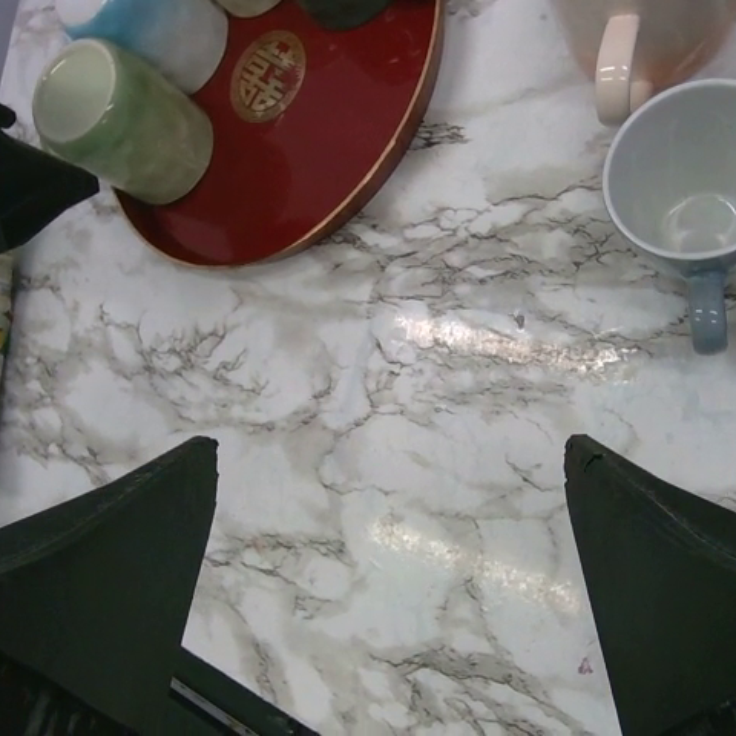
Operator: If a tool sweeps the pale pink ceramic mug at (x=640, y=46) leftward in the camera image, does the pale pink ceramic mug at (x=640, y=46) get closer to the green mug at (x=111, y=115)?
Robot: yes
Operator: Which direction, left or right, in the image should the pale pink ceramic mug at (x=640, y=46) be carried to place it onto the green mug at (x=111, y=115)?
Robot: left
